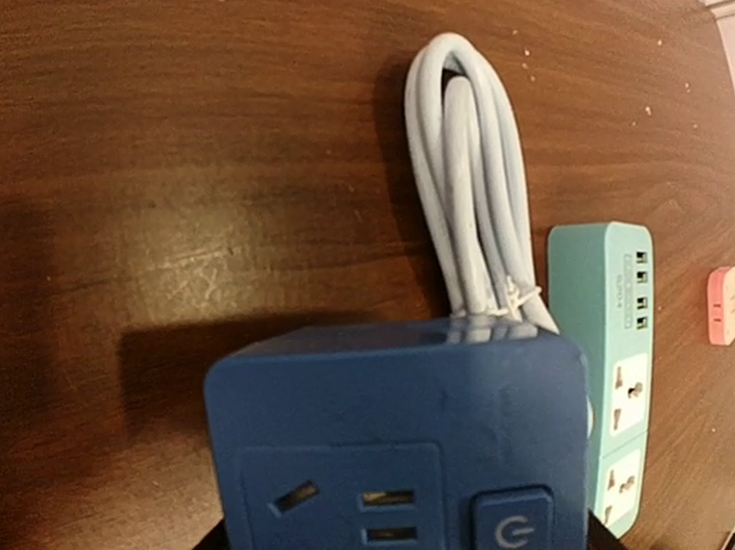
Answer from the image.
(1) Checking: how far is the point at (461, 372) from my camera right now?
Solution: 66 millimeters
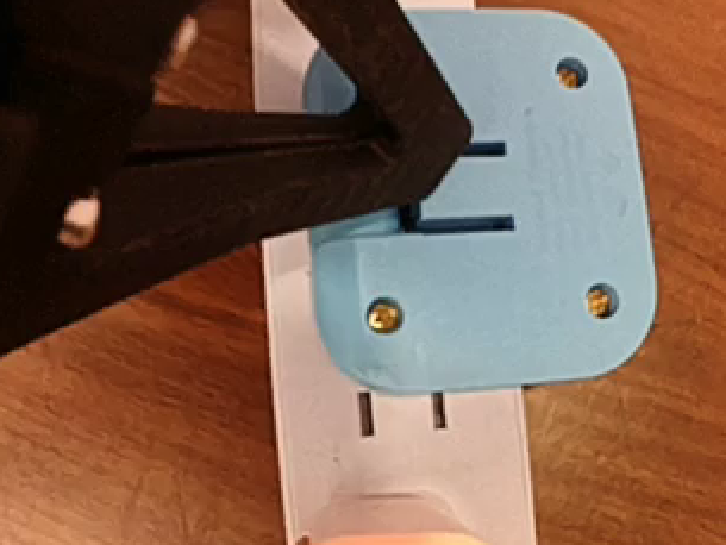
(2) Checking: how far is the point at (374, 381) from my camera right now?
Solution: 123 millimeters
